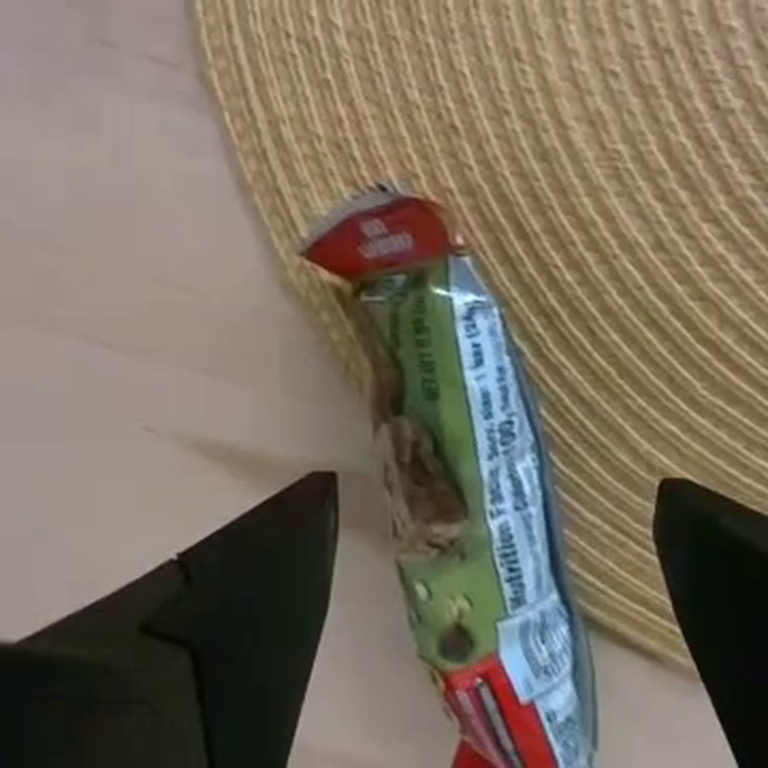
Q: pointing at the green granola bar at pixel (464, 513): required horizontal and vertical move
Give it in centimeters.
A: 0.7 centimetres to the left / 0.7 centimetres down
Q: Please estimate how far the green granola bar at pixel (464, 513) lies ahead of the gripper tips along its pointing axis. Give it in centimeters.
A: 1.1 centimetres
